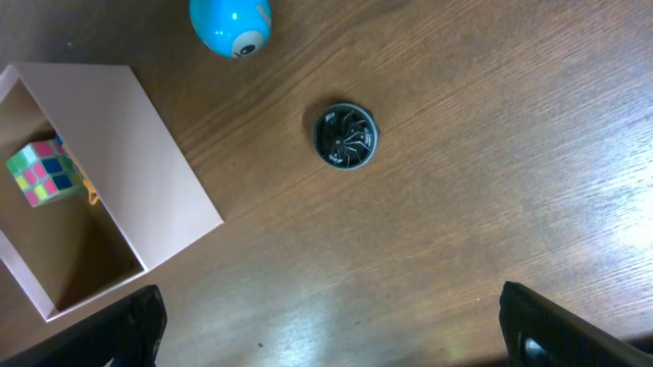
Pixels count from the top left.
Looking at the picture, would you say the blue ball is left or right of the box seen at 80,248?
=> Right.
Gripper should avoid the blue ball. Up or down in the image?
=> Down.
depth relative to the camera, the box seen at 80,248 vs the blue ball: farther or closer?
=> Farther.
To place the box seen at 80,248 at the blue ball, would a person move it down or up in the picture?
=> Up.
